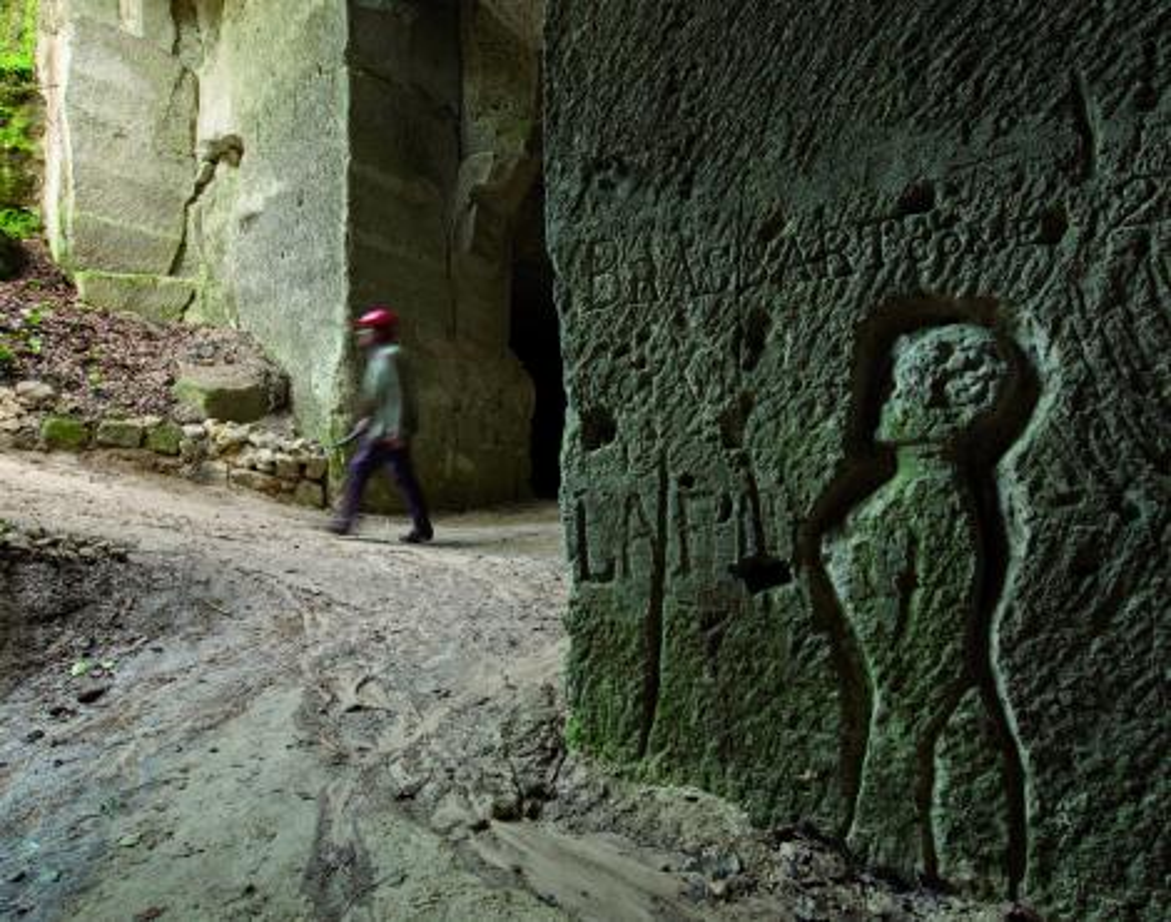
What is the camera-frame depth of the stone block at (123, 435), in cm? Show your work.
Edge pixels: (95, 433), (145, 433)
True size across the view ≈ 36.5 cm
Apparent size = 145 - 95 = 50 px
Focal length ≈ 820 px
Distance from the camera = focal length * true size / apparent size = 820 * 36.5 / 50 = 598.6 cm
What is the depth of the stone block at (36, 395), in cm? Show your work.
Edge pixels: (15, 393), (57, 393)
True size across the view ≈ 30.1 cm
Apparent size = 57 - 15 = 42 px
Distance from the camera = focal length * true size / apparent size = 820 * 30.1 / 42 = 587.7 cm
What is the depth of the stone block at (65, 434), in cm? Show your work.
Edge pixels: (39, 432), (92, 436)
True size across the view ≈ 38.4 cm
Apparent size = sqrt((92 - 39)^2 + (436 - 432)^2) = 53 px
Distance from the camera = focal length * true size / apparent size = 820 * 38.4 / 53 = 594.1 cm
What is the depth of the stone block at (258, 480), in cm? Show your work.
Edge pixels: (229, 473), (281, 488)
True size across the view ≈ 40.2 cm
Apparent size = sqrt((281 - 229)^2 + (488 - 473)^2) = 54 px
Distance from the camera = focal length * true size / apparent size = 820 * 40.2 / 54 = 610.4 cm
